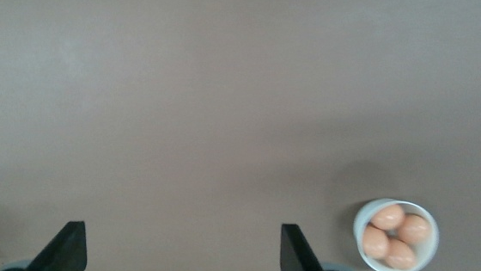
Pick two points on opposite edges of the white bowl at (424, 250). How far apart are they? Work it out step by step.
Physical size ≈ 12.7 cm
Edges: (355, 237), (438, 237)
Size in the image = 438 - 355 = 83 px
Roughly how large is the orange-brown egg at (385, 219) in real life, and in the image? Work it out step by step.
Physical size ≈ 5.0 cm
Edges: (375, 225), (403, 211)
Size in the image = sqrt((403 - 375)^2 + (225 - 211)^2) = 31 px
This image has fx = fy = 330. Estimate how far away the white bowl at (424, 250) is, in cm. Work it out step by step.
Depth = focal length * physical size / size in the image = 330 * 12.7 / 83 = 50.5 cm
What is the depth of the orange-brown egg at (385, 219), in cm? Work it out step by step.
Depth = focal length * physical size / size in the image = 330 * 5.0 / 31 = 53.2 cm
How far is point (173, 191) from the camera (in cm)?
54.2
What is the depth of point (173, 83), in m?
0.525
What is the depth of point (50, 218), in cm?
54.7
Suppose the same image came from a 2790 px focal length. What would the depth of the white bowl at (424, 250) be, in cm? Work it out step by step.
Depth = focal length * physical size / size in the image = 2790 * 12.7 / 83 = 426.9 cm
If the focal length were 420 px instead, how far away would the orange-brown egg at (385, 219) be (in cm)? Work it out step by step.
Depth = focal length * physical size / size in the image = 420 * 5.0 / 31 = 67.7 cm
